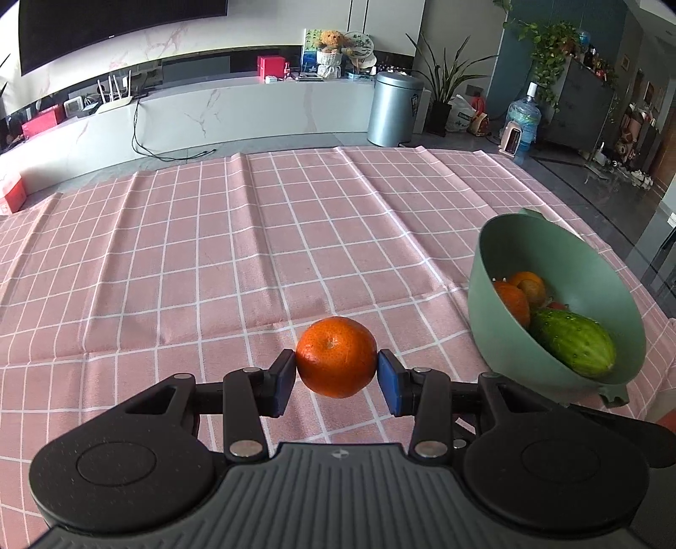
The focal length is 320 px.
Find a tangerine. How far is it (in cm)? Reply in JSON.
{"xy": [336, 351], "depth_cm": 13.8}
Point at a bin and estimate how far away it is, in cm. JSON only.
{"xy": [397, 92], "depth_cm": 131.5}
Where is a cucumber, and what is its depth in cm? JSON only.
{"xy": [576, 340], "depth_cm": 14.9}
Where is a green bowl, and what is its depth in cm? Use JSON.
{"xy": [515, 243], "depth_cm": 28.7}
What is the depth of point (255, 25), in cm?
120.0
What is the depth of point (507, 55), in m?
1.72
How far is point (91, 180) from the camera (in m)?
1.14
